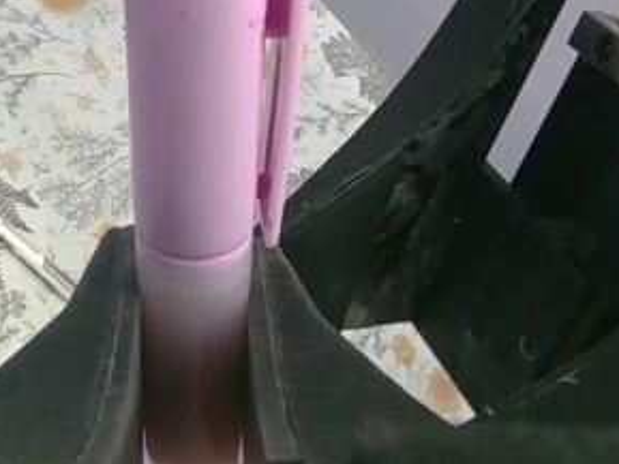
Q1. Is the spot at (448, 221) more than 50 centimetres from where the picture was taken?
A1. No

Q2. Ranking the spot at (369, 373) and the spot at (219, 441) by distance from the camera, which comes out farther?
A2. The spot at (219, 441)

Q3. From where this photo was taken, how far away is the spot at (56, 432)? A rough figure will do. Write numbers in words.
A3. Eight centimetres

Q4. Quick one: depth of the spot at (350, 366)? A rough figure will do. Write numbers in words.
A4. Ten centimetres

